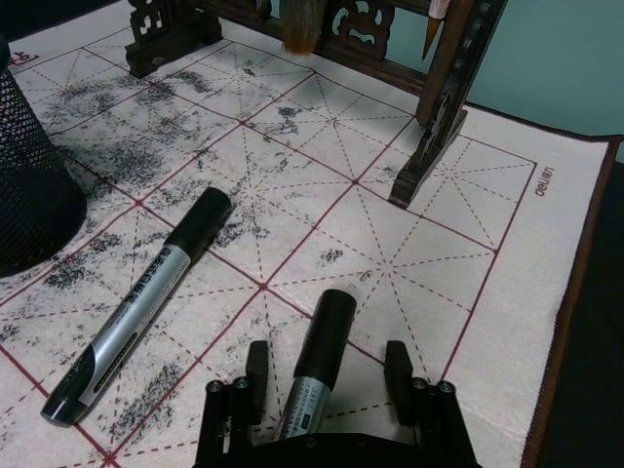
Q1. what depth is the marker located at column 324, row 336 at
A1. The distance between the lens and the marker located at column 324, row 336 is 17.6 centimeters.

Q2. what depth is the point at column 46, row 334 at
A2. The distance between the lens and the point at column 46, row 334 is 18.5 centimeters.

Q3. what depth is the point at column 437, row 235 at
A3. The distance between the lens and the point at column 437, row 235 is 23.6 centimeters.

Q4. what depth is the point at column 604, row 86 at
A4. The distance between the lens and the point at column 604, row 86 is 28.0 centimeters.

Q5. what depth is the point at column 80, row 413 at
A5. The distance between the lens and the point at column 80, row 413 is 15.9 centimeters.

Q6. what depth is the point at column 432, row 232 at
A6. The distance between the lens and the point at column 432, row 232 is 23.7 centimeters.

